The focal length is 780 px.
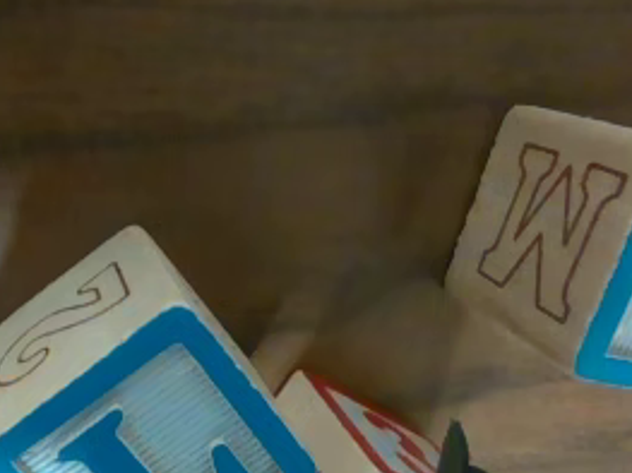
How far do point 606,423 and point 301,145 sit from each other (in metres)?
0.08

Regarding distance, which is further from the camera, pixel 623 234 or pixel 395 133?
pixel 395 133

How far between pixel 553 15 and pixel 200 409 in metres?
0.08

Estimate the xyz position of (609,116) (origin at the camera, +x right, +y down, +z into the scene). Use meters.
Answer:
(0.045, -0.019, 0.135)

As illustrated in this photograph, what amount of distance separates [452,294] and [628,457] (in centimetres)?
6.2

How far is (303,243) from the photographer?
12.1 centimetres

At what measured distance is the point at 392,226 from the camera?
0.13 metres

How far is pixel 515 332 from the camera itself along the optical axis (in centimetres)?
11.3

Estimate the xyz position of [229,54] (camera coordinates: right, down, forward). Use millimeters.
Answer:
(-12, -25, 108)

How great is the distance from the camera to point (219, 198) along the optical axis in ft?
0.37

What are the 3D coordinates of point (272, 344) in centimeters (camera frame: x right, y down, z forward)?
(-0.7, 1.7, 12.4)

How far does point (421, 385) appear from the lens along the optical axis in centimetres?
13.8

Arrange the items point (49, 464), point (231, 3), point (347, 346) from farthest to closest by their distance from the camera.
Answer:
point (347, 346), point (231, 3), point (49, 464)

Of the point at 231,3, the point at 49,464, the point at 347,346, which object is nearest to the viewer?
the point at 49,464

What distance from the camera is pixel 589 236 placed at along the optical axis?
105 millimetres

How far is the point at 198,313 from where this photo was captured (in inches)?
3.34

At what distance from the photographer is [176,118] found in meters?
0.11

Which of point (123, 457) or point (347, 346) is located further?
point (347, 346)

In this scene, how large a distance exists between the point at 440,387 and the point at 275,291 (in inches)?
1.48

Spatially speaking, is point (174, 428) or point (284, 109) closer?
point (174, 428)

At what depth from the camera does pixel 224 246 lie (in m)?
0.12

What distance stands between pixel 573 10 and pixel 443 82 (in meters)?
0.02

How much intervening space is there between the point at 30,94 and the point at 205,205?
0.096 feet
